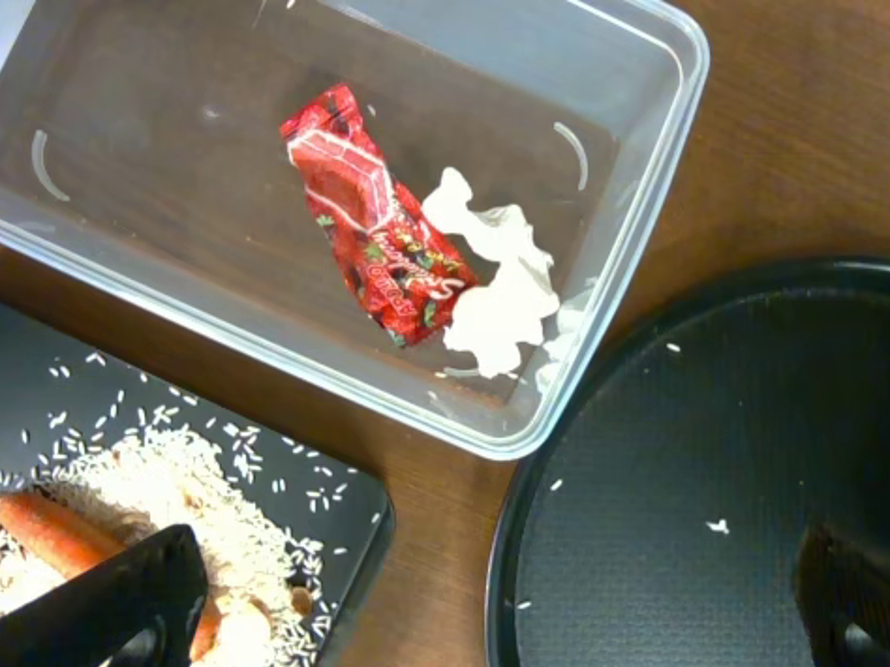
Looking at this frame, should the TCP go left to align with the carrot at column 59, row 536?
yes
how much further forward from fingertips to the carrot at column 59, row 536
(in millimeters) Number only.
147
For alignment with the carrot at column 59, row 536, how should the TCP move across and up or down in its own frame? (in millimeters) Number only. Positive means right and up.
(-213, -139)
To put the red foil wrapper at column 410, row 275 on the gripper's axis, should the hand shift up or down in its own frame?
down
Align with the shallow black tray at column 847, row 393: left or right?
right
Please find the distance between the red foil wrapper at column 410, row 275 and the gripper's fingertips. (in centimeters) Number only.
23.2
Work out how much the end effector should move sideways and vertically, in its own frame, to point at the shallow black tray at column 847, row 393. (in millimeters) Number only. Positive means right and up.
(185, -97)
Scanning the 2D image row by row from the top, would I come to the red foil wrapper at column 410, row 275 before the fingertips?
yes
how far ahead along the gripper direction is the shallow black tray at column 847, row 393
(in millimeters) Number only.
210
